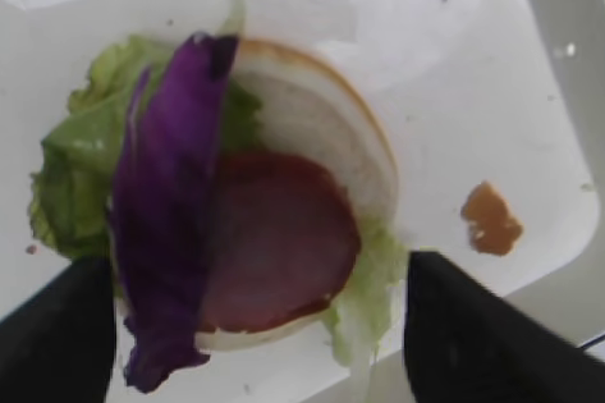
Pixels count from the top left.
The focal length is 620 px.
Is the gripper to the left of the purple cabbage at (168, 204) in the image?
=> nope
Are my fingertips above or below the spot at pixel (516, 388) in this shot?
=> In the shot, the fingertips are above the spot at pixel (516, 388).
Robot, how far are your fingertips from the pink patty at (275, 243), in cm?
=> The pink patty at (275, 243) is 3.3 centimeters away.
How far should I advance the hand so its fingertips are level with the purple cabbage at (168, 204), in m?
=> 0.022 meters in the pointing direction.
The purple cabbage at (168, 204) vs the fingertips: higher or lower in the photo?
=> The purple cabbage at (168, 204) is higher in the photo.
